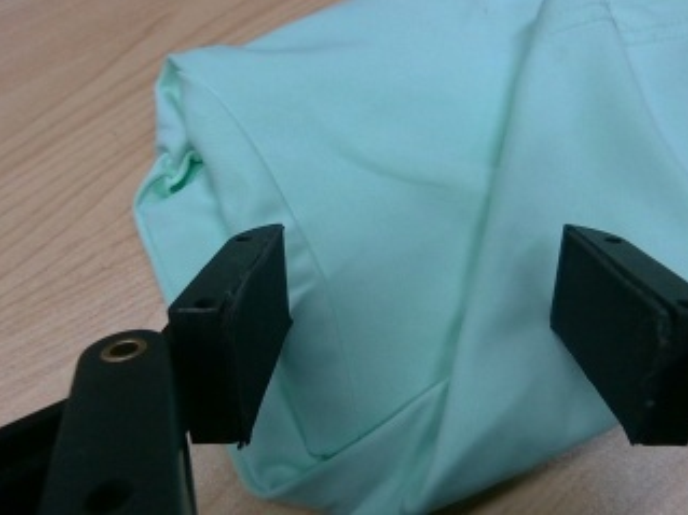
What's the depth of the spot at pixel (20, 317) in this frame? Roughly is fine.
Its depth is about 13cm.
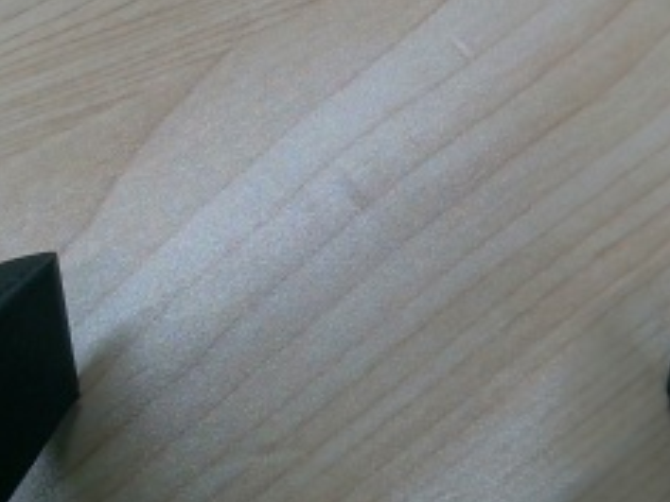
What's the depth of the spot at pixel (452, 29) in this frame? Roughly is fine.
Its depth is about 13cm.
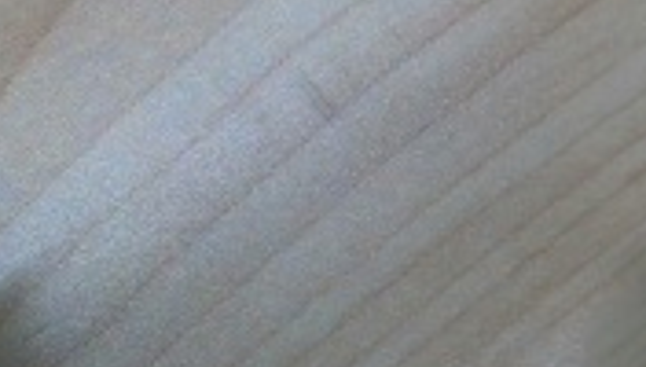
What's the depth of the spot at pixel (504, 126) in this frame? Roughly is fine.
Its depth is about 11cm.
